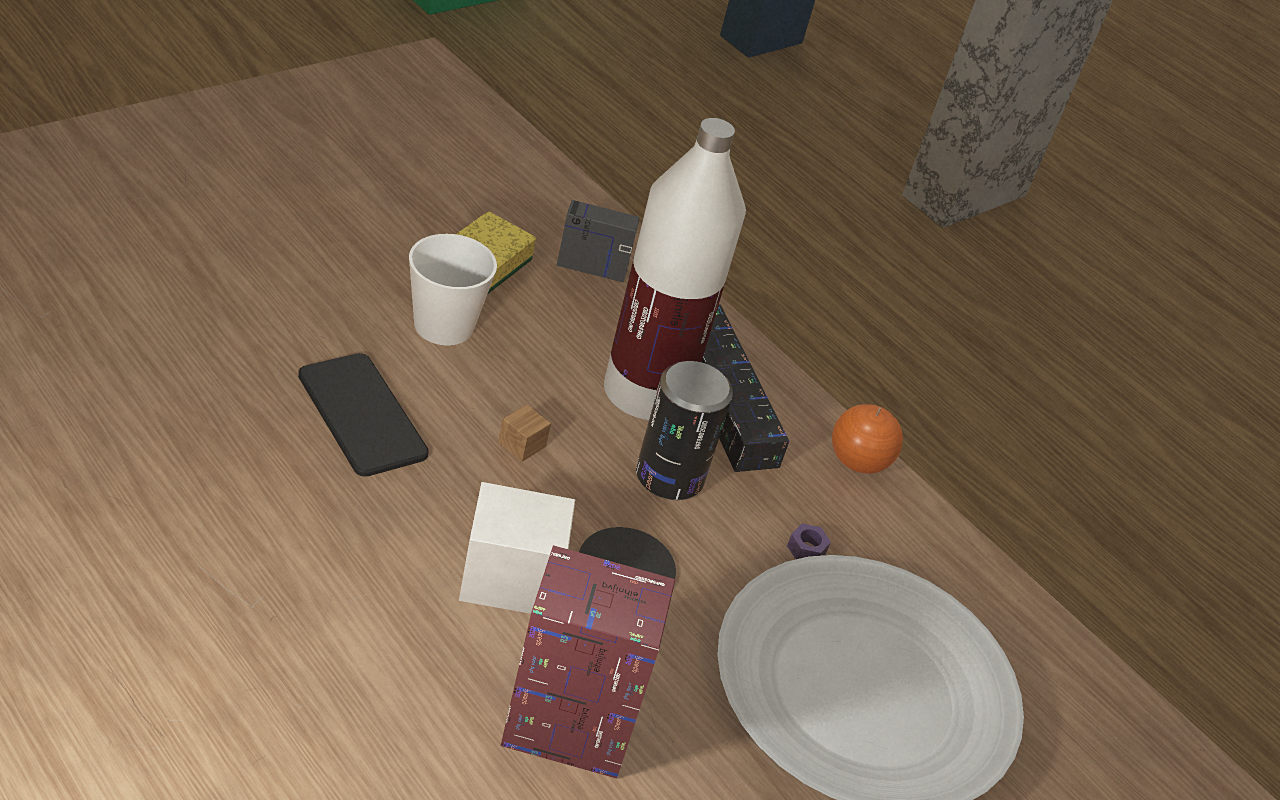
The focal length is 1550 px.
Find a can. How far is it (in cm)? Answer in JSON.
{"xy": [683, 430], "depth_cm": 136.8}
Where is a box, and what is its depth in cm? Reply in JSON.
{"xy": [586, 661], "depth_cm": 111.6}
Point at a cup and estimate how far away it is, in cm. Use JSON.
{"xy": [451, 268], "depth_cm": 154.3}
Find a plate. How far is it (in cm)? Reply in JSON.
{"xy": [869, 682], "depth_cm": 131.6}
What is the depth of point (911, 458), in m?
2.903
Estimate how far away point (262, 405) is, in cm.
142.0
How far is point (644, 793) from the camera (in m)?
1.197
